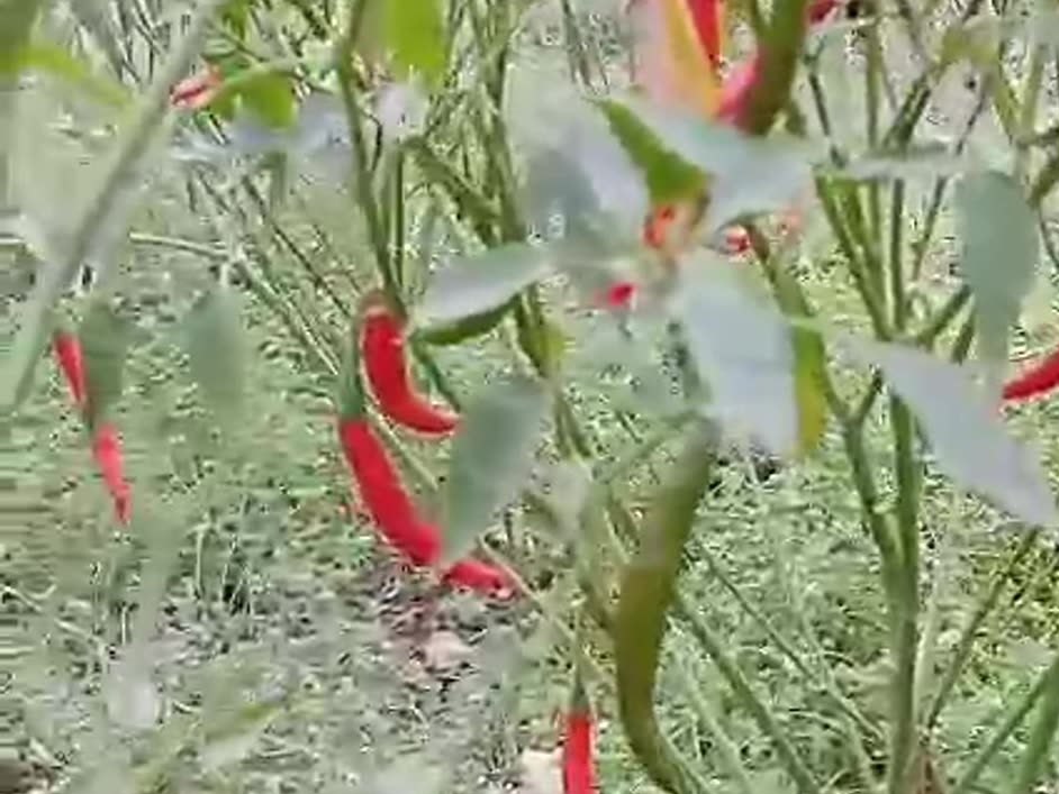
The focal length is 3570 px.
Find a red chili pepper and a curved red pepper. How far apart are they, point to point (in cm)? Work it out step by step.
Red chili pepper: pixel (400, 504), depth ≈ 141.0 cm
Curved red pepper: pixel (99, 430), depth ≈ 147.3 cm
Difference in the image plane ≈ 13.3 cm
Depth difference = 147.3 - 141.0 = 6.3 cm
Total distance = sqrt(difference in the image plane^2 + depth difference^2) = sqrt(13.3^2 + 6.3^2) = 14.7 cm
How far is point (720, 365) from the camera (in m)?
0.920
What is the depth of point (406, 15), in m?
1.223
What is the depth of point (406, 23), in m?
1.227
